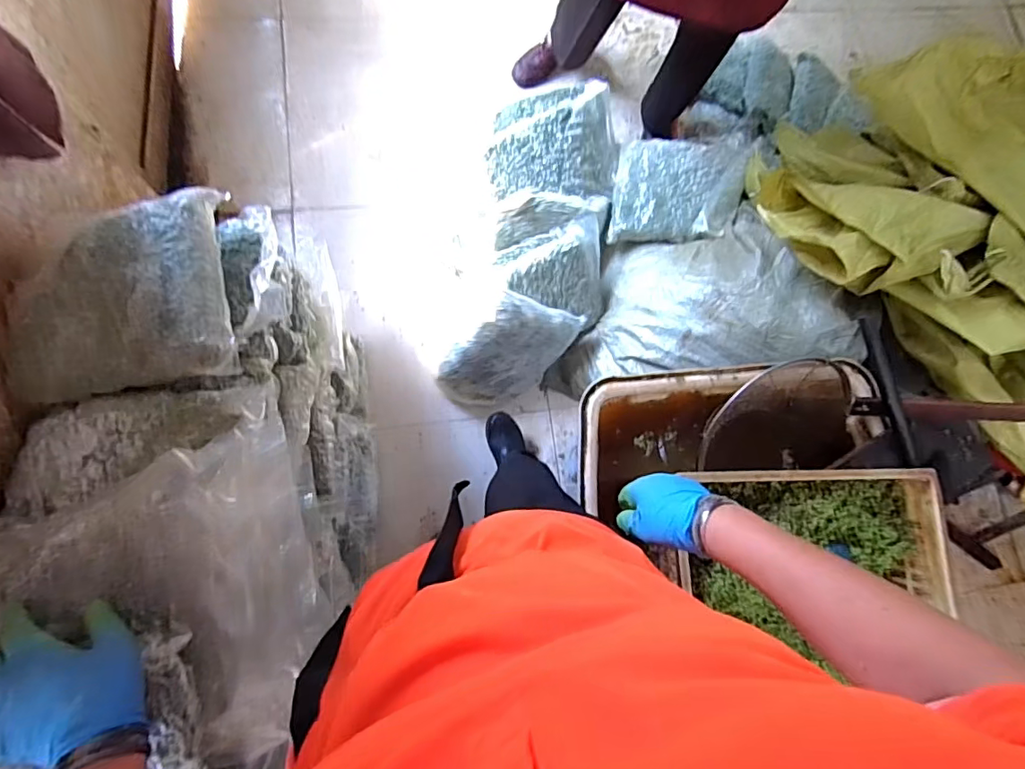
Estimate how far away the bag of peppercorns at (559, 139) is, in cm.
125.4
